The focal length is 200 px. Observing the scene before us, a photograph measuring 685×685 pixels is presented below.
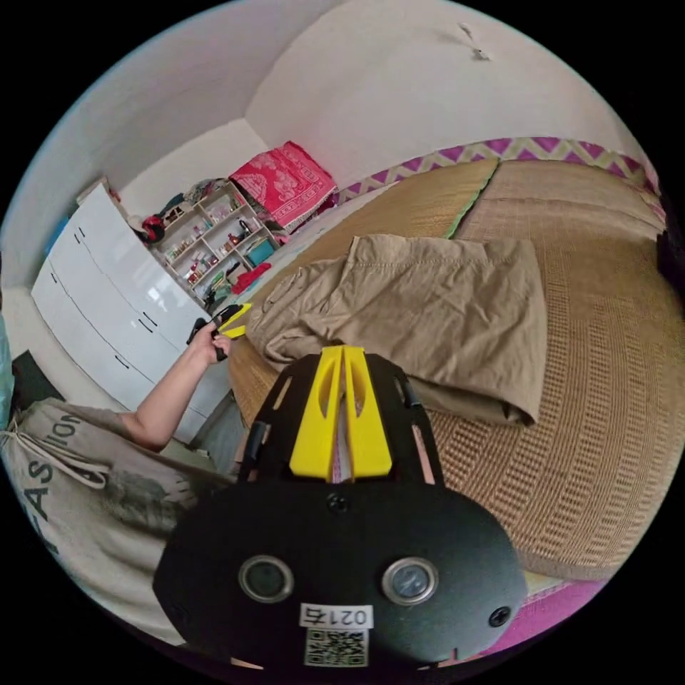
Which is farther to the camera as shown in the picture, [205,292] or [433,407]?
[205,292]

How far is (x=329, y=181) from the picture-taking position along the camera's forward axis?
2.543 metres

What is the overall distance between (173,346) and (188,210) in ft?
6.388

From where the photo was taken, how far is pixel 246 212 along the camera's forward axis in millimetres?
2587

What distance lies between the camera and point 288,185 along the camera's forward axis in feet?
7.794

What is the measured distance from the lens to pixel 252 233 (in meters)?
2.695

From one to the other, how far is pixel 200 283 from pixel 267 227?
139.0cm

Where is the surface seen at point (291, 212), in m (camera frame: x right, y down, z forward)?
(-0.785, -2.016, 2.517)

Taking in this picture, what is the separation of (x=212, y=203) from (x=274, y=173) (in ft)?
3.543

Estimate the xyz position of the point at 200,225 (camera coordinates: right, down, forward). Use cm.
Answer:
(-224.6, -195.6, 234.2)

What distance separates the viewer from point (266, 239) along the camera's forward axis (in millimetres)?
2877

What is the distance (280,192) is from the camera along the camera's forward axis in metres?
2.375

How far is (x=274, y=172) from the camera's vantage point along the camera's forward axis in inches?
88.15

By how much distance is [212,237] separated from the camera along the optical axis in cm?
252.0

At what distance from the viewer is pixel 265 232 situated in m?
2.834

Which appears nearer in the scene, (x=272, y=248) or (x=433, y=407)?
(x=433, y=407)

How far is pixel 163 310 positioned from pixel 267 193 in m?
2.162

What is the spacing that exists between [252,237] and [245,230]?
20.8 centimetres

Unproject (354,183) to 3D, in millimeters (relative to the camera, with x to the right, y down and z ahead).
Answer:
(138, -2455, 2413)

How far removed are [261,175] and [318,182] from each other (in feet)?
2.873
